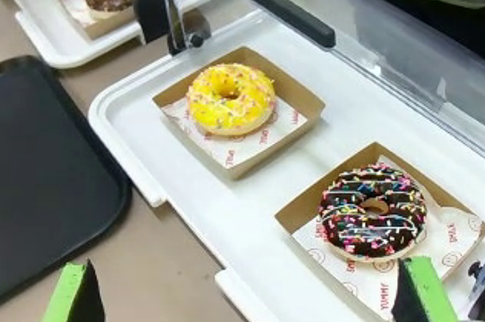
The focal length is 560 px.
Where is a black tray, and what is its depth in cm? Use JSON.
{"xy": [0, 181], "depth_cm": 56.4}
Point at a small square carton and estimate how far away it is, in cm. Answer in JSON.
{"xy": [232, 155], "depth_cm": 55.8}
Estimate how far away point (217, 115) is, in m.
0.570
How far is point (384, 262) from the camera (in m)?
0.449
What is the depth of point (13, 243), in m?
0.506
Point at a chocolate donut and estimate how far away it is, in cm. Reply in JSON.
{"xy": [372, 209], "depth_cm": 46.6}
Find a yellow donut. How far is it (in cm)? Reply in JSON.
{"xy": [232, 97], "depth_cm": 60.0}
